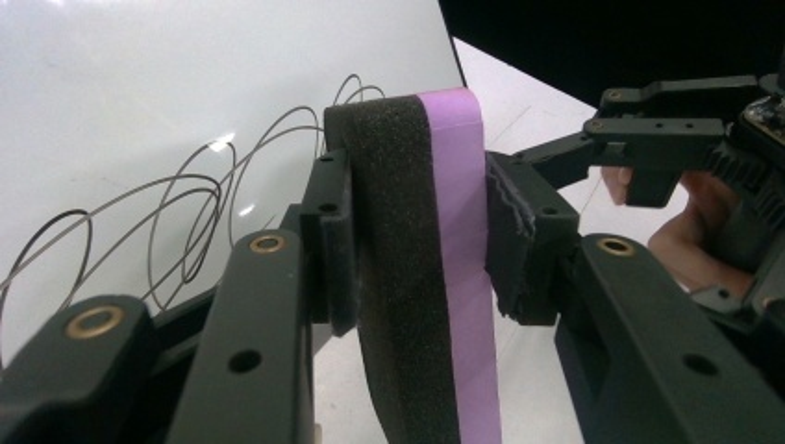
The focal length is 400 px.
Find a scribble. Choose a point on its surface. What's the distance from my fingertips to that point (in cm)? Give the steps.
Where the fingertips would meet: pixel (410, 204), depth ≈ 10.8 cm
Scribble: pixel (219, 189), depth ≈ 16.1 cm
Ahead = object depth − fingertip depth = 16.1 − 10.8 = 5.3 cm
Right of the fingertips ≈ -7.4 cm
Down from the fingertips ≈ -0.8 cm
Straight-line distance = √(ahead² + right² + down²) = √(5.3² + (-7.4)² + (-0.8)²) = 9.1 cm
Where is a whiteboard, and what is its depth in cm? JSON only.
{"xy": [145, 82], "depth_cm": 14.1}
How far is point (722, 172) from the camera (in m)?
0.154
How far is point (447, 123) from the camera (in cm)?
10.0
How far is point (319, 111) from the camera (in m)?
0.195
